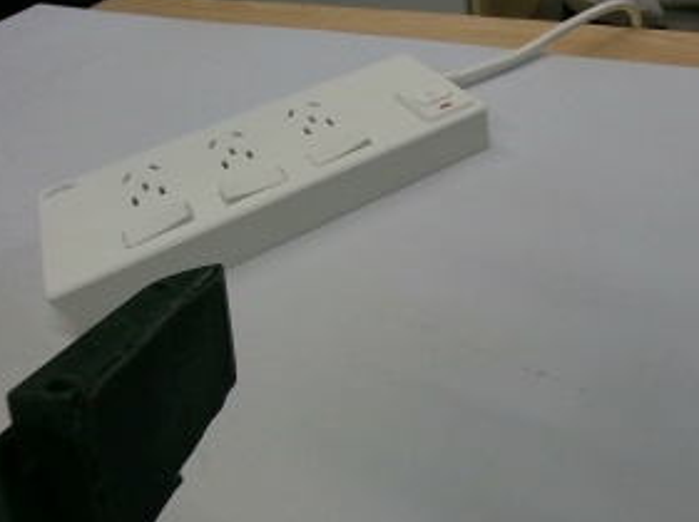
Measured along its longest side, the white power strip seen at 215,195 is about 21 centimetres.
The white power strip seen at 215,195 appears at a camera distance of 24 centimetres.
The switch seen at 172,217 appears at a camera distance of 23 centimetres.
